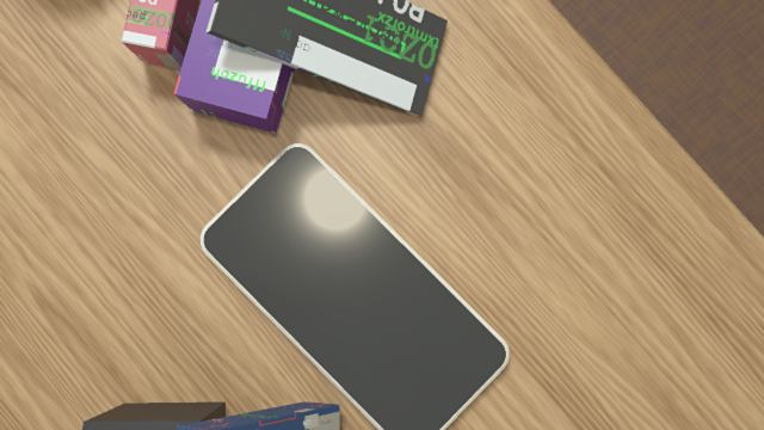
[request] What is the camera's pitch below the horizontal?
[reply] 85 degrees
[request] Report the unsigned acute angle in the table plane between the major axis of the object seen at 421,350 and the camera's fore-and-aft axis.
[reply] 46 degrees
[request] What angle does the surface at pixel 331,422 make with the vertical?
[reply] 33 degrees
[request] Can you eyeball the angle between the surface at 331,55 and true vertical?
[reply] 60 degrees
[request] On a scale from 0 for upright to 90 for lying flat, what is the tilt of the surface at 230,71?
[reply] 90 degrees
